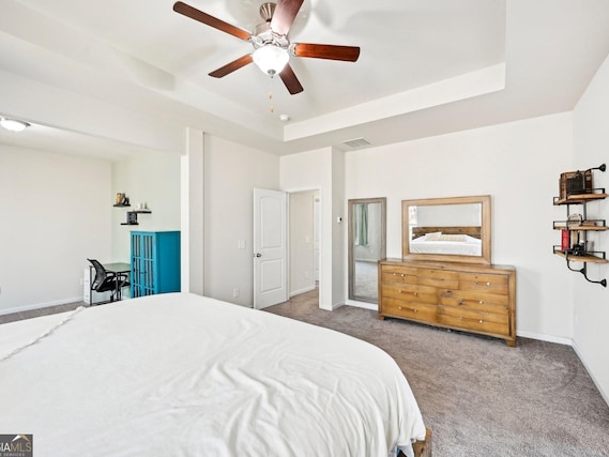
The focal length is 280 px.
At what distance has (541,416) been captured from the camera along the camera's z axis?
1.95 m

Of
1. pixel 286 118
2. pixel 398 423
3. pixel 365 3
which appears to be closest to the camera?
pixel 398 423

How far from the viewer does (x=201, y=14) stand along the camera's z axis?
5.26ft

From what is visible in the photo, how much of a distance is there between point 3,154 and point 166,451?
5.87 metres

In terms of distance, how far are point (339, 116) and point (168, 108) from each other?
199cm

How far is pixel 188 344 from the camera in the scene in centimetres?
146

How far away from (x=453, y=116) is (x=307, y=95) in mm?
1666

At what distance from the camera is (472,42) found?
2.24 m

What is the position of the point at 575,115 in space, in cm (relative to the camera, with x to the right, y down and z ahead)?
(286, -120, 293)

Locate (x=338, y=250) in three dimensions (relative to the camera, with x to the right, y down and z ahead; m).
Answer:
(0.57, 0.37, 4.59)

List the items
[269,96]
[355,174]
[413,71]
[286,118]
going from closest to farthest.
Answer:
1. [413,71]
2. [269,96]
3. [286,118]
4. [355,174]

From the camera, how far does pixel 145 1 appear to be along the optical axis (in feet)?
6.13

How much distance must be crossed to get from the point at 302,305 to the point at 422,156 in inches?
117

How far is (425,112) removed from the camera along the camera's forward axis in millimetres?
3052

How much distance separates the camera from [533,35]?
1840 millimetres

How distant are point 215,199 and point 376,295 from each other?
9.35ft

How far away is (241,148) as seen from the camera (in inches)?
171

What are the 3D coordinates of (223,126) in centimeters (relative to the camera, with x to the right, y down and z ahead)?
(-102, -128, 352)

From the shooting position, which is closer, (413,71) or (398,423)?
(398,423)

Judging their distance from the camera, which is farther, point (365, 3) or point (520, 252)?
point (520, 252)

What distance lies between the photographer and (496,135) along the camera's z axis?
3.46 metres

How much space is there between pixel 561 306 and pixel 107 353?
13.8ft

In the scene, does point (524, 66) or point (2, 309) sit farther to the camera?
point (2, 309)
